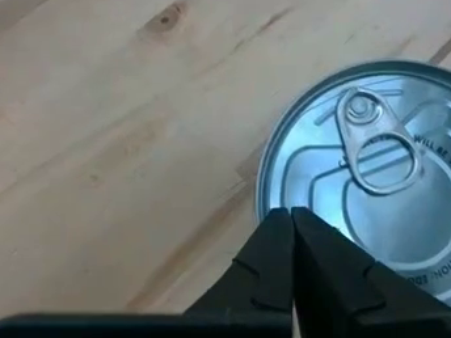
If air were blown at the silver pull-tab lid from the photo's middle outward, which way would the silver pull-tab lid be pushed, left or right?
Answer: Right.
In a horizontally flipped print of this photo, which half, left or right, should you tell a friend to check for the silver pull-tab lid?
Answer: Left.
